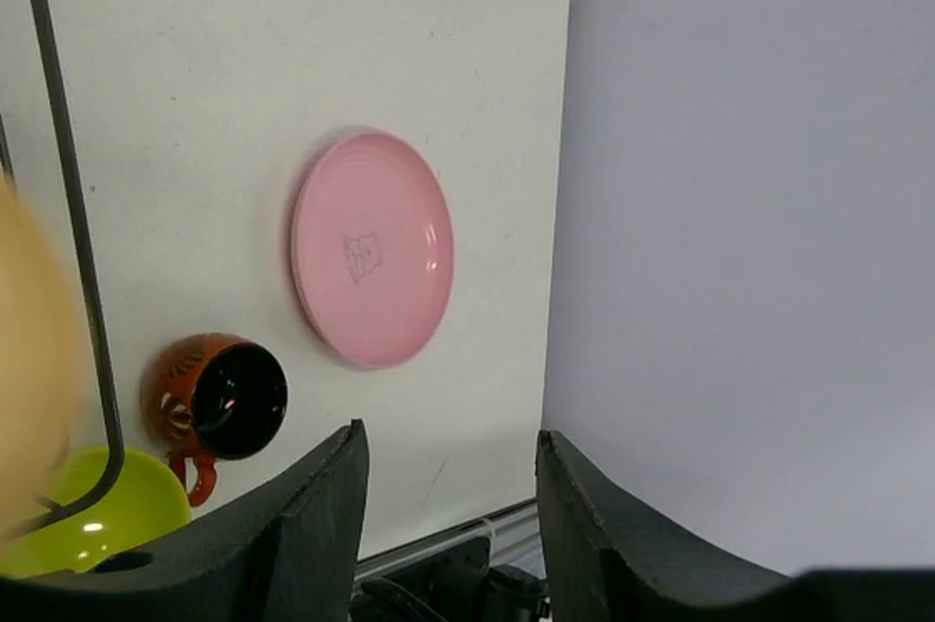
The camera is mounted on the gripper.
If the red-orange mug were nudged away from the picture's centre line, which way would it travel, right or left? Answer: Left
If this image were displayed normally, would the red-orange mug show up on the left or right half? Answer: Left
